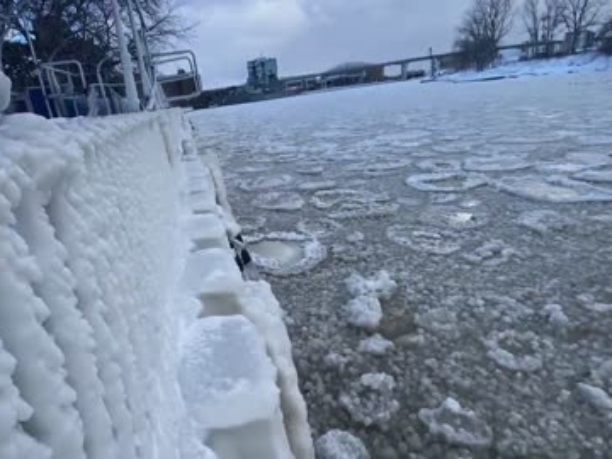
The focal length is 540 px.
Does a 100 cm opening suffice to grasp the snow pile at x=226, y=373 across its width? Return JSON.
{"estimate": true}
